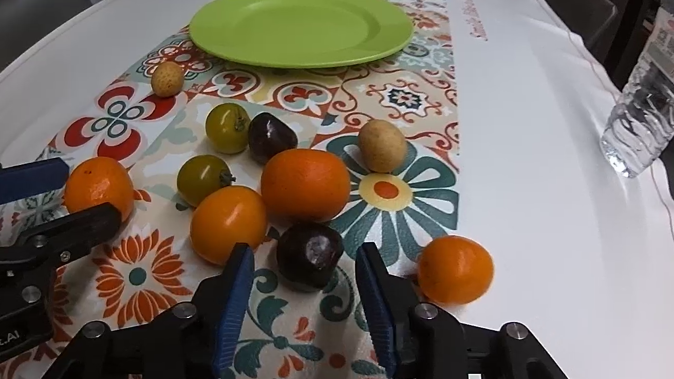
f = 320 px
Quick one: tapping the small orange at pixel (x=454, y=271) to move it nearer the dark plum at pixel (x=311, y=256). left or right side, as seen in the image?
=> right
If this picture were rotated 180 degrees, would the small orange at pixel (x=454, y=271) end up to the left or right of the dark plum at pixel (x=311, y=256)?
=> left
